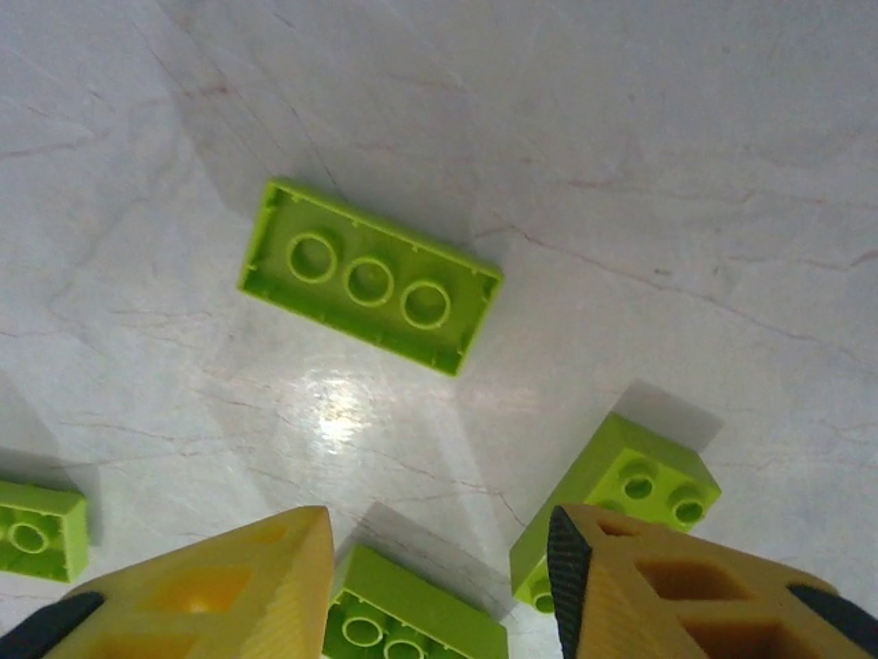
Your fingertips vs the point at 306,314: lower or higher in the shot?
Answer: lower
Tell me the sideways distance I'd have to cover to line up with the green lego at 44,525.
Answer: left by 5 in
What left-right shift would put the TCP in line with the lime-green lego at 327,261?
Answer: left by 1 in
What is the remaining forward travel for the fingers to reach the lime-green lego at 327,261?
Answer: approximately 3 in
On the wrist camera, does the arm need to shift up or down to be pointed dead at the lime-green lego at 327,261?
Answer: up
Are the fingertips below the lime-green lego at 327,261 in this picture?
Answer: yes
